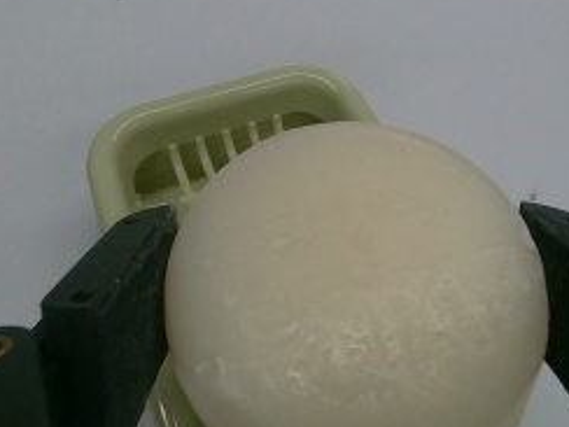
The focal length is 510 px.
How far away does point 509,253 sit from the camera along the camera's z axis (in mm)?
79

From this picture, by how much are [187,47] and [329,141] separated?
0.137 m

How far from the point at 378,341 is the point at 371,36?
0.174m

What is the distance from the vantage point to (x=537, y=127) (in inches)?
7.70

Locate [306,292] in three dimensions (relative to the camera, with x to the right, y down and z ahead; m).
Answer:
(0.003, 0.012, 0.074)

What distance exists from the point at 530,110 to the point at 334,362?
17.1cm

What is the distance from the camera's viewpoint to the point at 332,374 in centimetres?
6.9

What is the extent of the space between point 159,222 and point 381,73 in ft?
0.469

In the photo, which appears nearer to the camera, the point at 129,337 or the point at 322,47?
the point at 129,337

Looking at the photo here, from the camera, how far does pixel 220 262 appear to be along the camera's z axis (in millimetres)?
80

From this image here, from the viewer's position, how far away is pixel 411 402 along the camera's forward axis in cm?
6.8

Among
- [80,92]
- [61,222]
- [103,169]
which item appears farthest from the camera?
[80,92]

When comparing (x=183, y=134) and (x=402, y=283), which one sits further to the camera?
(x=183, y=134)

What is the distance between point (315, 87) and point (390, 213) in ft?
0.295

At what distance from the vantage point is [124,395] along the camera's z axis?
0.073 meters

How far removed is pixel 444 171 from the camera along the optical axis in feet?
0.278

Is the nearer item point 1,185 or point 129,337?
point 129,337

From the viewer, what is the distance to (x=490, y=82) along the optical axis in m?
0.205

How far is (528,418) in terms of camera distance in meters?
0.144

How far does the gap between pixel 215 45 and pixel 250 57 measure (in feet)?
0.051

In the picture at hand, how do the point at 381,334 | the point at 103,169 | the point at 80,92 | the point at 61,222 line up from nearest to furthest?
the point at 381,334 < the point at 103,169 < the point at 61,222 < the point at 80,92

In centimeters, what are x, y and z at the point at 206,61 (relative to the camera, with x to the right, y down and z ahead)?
(-3.1, -6.1, 20.3)

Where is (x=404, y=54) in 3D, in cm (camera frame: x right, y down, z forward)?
(5.0, -6.7, 21.1)
